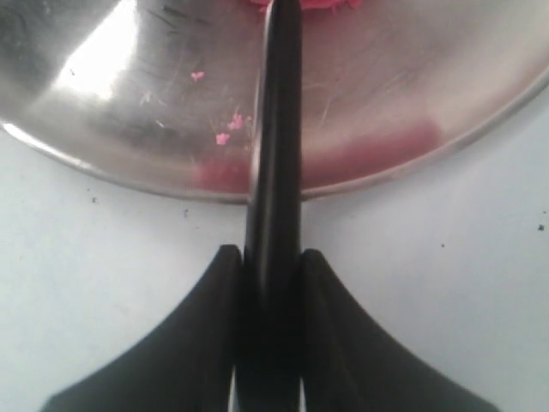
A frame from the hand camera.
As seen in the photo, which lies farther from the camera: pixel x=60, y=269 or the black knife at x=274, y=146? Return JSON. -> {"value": "pixel x=60, y=269"}
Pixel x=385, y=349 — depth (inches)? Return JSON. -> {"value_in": 3.1}
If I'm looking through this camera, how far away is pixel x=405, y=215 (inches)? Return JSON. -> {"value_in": 5.6}
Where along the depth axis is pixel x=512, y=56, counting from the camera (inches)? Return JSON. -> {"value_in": 5.5}
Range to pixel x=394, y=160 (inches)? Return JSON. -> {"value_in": 5.5}
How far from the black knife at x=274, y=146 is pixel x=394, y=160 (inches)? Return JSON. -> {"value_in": 1.8}
